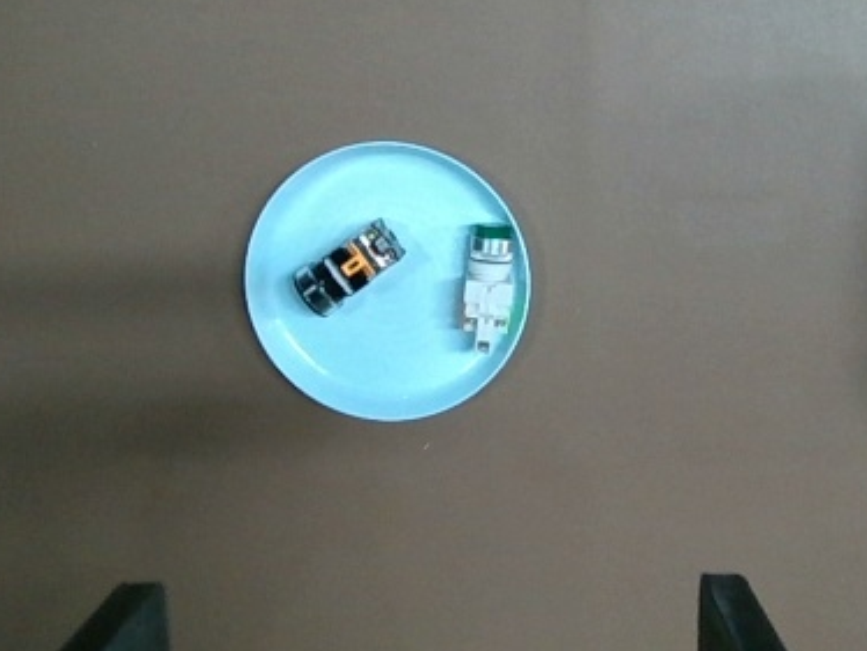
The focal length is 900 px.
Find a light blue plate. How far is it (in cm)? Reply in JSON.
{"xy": [376, 378], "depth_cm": 60.9}
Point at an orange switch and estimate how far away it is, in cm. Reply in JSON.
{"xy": [346, 269], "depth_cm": 56.3}
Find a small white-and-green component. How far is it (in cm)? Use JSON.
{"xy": [485, 286], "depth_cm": 56.7}
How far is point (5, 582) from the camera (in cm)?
64.1
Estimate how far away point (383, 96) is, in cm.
58.0
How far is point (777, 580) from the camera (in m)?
0.64
